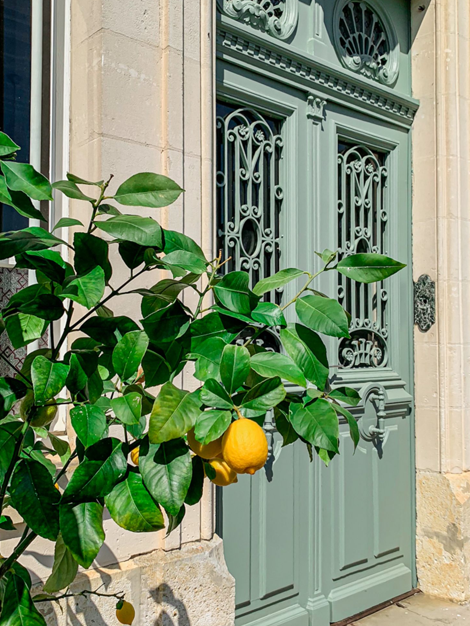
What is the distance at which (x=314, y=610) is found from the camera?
397cm

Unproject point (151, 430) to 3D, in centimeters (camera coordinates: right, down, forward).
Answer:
(-13, 18, 115)

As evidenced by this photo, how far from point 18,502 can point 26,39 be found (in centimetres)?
219

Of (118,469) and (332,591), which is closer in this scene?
(118,469)

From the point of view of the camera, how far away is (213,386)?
1180mm

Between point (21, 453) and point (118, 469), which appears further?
point (21, 453)

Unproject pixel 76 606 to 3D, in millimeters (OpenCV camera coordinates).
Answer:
(-564, 1047, 2712)

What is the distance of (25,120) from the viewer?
9.42 ft

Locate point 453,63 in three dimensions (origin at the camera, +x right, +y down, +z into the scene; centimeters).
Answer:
(140, -160, 463)

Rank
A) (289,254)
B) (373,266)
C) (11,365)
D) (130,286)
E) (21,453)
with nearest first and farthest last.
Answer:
1. (373,266)
2. (21,453)
3. (11,365)
4. (130,286)
5. (289,254)

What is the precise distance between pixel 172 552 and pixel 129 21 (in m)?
2.13

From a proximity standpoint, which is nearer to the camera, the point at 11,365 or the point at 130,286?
the point at 11,365

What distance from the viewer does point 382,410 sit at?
4457mm

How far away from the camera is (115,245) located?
2870mm

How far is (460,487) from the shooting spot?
14.8ft

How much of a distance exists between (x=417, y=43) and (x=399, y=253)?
4.64 ft

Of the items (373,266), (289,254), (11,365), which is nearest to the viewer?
(373,266)

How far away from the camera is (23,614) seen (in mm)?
1342

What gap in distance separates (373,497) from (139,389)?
11.2 ft

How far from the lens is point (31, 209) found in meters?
1.24

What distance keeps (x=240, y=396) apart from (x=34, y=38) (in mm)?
2101

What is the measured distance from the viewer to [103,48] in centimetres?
284

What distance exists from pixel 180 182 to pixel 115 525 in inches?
54.3
